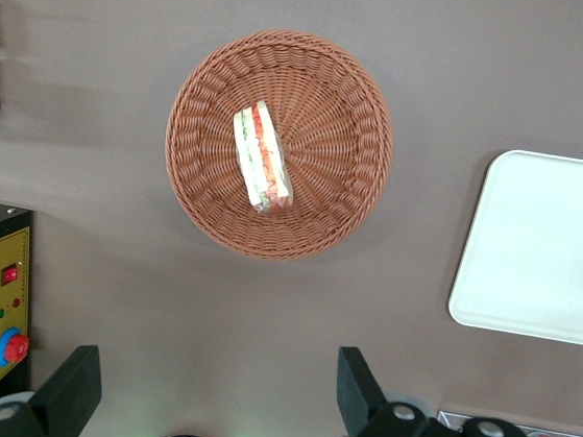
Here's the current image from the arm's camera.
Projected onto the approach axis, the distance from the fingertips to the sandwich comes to 0.34 metres.
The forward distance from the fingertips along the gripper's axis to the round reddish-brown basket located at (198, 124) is 0.42 metres.
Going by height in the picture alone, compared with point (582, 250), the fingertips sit lower.
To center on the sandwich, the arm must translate right.
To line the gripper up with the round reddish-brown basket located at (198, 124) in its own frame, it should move 0.06 metres to the left and 0.12 metres up.
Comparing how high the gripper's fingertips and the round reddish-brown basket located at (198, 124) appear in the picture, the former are lower.
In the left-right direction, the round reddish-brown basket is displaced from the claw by 0.06 metres to the left.
